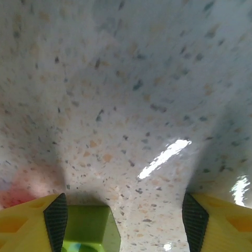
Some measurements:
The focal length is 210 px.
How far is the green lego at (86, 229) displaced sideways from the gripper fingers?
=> 17 millimeters left
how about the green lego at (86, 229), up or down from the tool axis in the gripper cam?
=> Down
